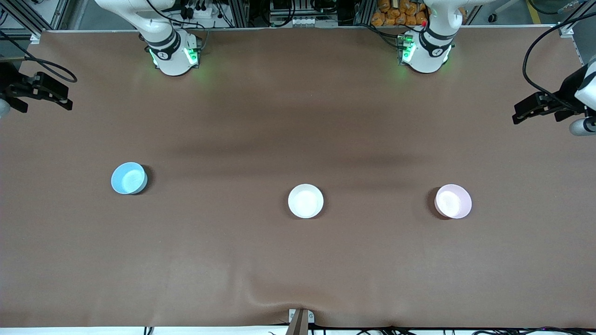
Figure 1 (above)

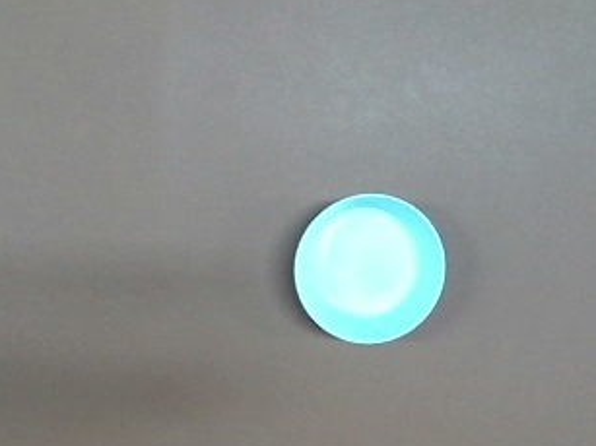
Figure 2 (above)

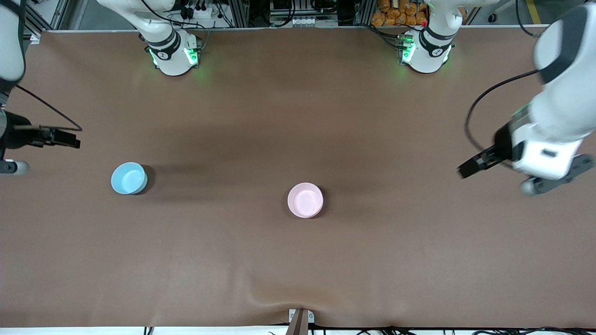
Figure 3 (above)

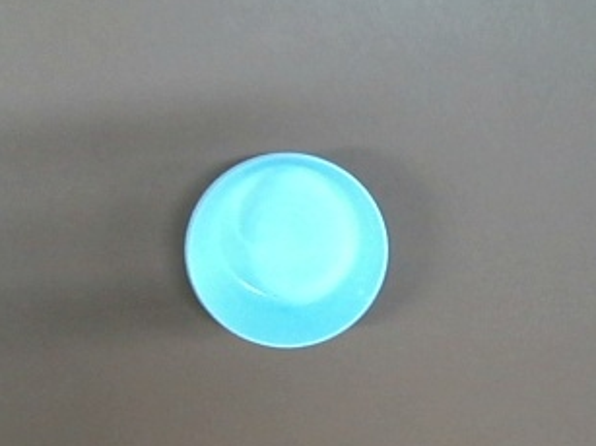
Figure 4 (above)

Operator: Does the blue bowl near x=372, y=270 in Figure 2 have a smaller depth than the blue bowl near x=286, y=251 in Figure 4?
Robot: No
